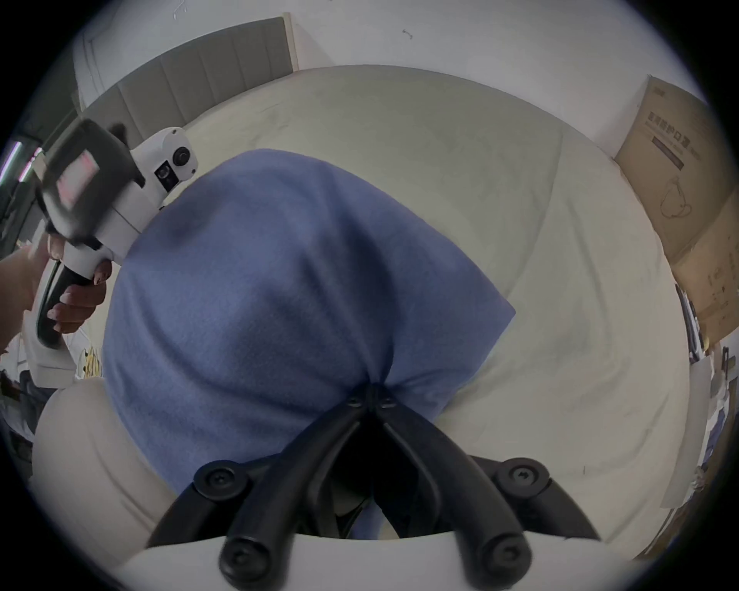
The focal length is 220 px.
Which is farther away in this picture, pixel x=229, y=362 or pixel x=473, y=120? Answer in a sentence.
In terms of distance to the camera, between pixel x=229, y=362 and pixel x=473, y=120 the larger belongs to pixel x=473, y=120.
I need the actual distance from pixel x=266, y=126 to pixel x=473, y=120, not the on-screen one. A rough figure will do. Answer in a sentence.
The vector from pixel x=266, y=126 to pixel x=473, y=120 has a length of 309 mm.
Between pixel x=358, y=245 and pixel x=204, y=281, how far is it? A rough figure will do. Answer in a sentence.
Measured point to point, pixel x=204, y=281 and pixel x=358, y=245 are 106 mm apart.
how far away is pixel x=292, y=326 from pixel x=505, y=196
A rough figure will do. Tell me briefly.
Between pixel x=505, y=196 and pixel x=292, y=326, the distance is 193 mm.
